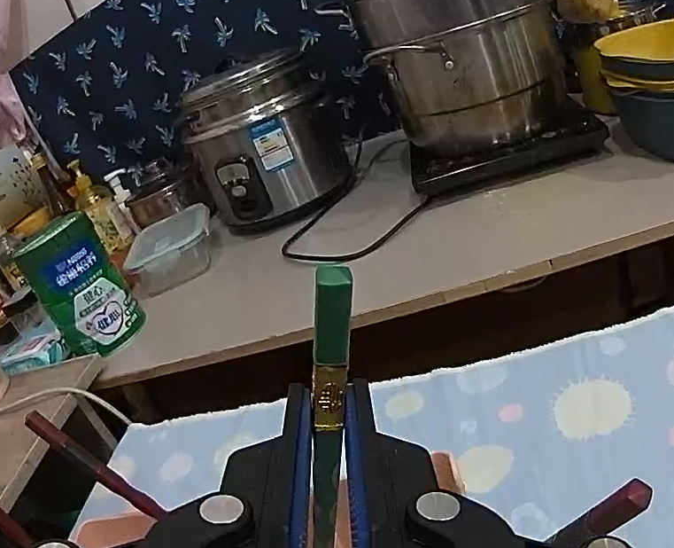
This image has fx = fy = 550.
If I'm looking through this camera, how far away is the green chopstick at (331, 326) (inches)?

Around 4.1 inches.

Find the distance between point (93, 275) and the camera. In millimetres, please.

Around 697 millimetres.

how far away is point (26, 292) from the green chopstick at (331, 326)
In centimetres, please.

Around 94.2 centimetres.

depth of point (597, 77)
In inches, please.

Around 30.0 inches.

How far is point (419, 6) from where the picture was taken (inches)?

Around 24.8 inches.

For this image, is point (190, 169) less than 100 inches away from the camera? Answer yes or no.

Yes.

